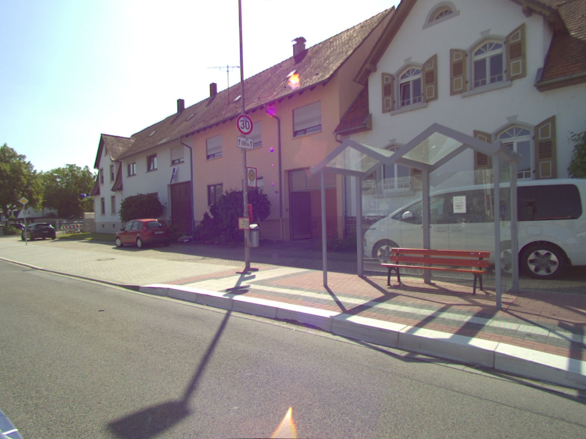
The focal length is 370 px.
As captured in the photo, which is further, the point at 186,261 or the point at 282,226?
the point at 282,226

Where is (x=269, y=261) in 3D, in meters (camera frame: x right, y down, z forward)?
(-0.77, 1.32, 11.84)

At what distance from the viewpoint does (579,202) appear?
738 centimetres

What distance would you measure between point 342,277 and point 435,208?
244 cm

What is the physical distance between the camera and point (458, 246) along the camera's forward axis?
8553 mm

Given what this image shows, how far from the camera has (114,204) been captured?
3445 cm

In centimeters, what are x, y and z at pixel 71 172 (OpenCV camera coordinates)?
(-4696, -972, 7481)

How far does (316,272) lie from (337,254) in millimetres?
3836

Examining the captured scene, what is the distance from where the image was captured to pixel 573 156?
10.0m

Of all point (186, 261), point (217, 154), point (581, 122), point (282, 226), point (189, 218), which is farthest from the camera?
point (189, 218)

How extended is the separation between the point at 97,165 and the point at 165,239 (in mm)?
24873

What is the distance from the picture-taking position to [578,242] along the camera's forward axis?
288 inches

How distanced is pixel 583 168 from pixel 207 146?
18503 mm

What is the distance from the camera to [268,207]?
16.8 metres

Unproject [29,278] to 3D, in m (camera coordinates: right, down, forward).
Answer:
(-7.80, 1.68, 10.34)

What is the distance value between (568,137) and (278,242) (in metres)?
11.5

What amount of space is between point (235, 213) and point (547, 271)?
37.6 feet

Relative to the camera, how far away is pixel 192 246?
60.5ft

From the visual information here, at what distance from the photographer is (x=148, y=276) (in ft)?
31.8

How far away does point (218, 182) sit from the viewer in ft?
71.1

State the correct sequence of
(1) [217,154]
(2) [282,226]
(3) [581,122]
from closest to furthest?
(3) [581,122] < (2) [282,226] < (1) [217,154]

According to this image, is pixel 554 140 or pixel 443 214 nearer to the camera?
pixel 443 214

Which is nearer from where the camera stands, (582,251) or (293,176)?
(582,251)
